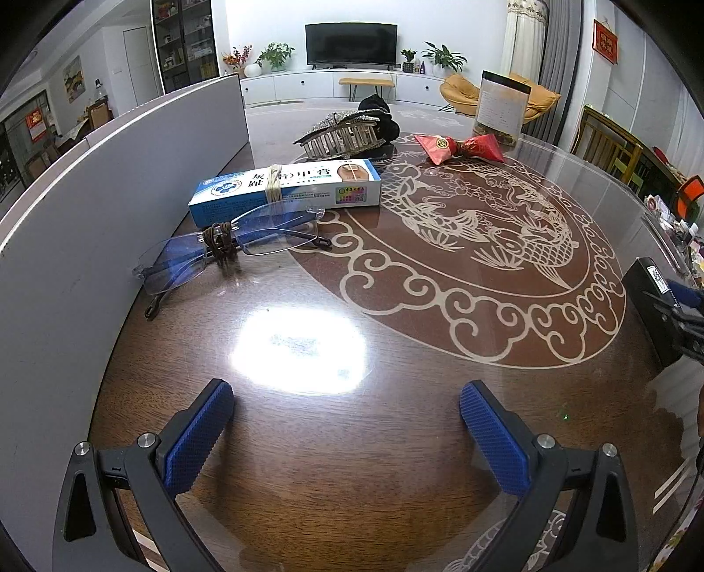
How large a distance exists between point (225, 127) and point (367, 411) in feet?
0.990

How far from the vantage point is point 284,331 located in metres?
0.133

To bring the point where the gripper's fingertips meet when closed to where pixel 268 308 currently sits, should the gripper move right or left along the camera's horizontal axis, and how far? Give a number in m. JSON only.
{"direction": "left", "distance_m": 0.041}

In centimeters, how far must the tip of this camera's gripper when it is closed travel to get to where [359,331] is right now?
2.3

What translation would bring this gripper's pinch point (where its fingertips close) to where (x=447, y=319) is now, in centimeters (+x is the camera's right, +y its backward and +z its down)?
(5.5, -0.7, -2.7)

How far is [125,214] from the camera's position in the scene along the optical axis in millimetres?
121

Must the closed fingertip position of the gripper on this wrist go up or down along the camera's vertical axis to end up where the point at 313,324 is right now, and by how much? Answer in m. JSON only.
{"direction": "up", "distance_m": 0.025}

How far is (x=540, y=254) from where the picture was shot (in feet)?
0.558

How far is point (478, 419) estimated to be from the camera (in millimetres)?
88

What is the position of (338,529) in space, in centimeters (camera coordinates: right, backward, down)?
(-0.2, -8.0, 8.9)

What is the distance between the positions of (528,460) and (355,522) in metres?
0.070

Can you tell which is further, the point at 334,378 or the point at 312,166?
the point at 312,166

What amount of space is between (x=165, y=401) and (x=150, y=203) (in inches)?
5.26

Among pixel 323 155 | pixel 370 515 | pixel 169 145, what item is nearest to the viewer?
pixel 370 515

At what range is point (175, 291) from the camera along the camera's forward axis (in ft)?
0.487

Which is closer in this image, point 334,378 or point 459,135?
point 334,378

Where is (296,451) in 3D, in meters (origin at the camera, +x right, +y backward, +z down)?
(-0.020, -0.100, 0.061)

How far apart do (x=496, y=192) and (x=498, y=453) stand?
0.243 metres

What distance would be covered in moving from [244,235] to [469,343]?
0.140m

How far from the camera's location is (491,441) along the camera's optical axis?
7.6 cm

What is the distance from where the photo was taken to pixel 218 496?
85 millimetres

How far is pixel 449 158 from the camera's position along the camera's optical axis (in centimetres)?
26.1

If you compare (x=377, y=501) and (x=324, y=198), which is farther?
(x=324, y=198)

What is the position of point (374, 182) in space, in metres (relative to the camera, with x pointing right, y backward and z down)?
(0.021, -0.178, -0.087)

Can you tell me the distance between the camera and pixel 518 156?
299 mm

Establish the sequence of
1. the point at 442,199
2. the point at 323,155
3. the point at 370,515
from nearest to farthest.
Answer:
the point at 370,515, the point at 442,199, the point at 323,155

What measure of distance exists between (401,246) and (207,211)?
0.140 metres
